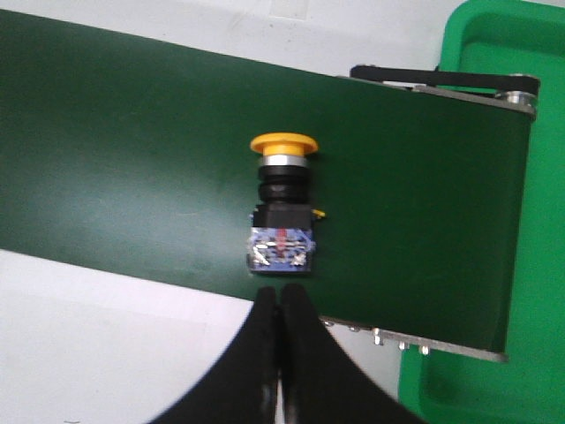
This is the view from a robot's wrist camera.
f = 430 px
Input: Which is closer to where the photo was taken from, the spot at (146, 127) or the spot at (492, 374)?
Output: spot at (146, 127)
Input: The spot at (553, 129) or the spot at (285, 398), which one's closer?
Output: spot at (285, 398)
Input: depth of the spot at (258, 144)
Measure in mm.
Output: 253
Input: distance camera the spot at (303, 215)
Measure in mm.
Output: 242
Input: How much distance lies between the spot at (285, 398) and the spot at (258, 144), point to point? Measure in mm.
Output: 174
